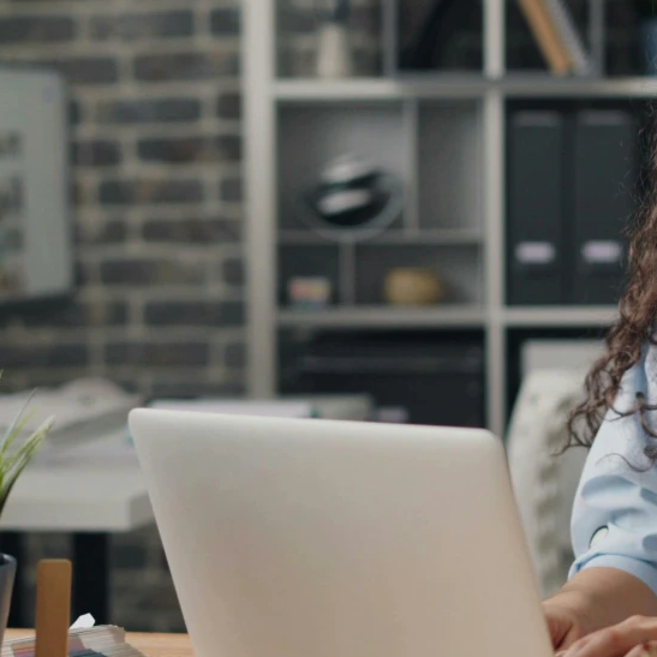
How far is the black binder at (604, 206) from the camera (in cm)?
336.9
